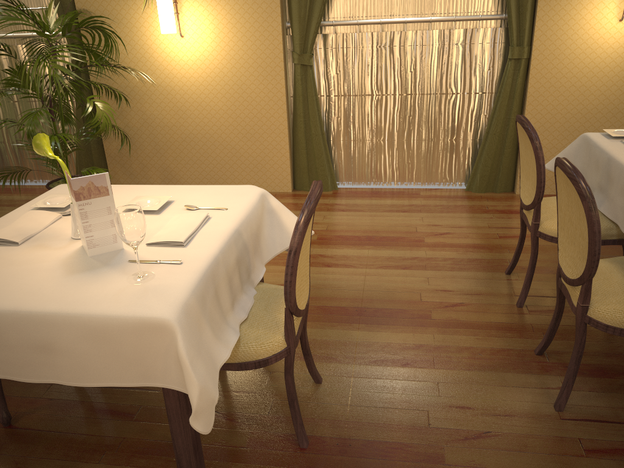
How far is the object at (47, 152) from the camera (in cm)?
193.5
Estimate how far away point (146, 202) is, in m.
2.21
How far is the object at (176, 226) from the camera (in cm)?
198.5
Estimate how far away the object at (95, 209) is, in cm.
179.8
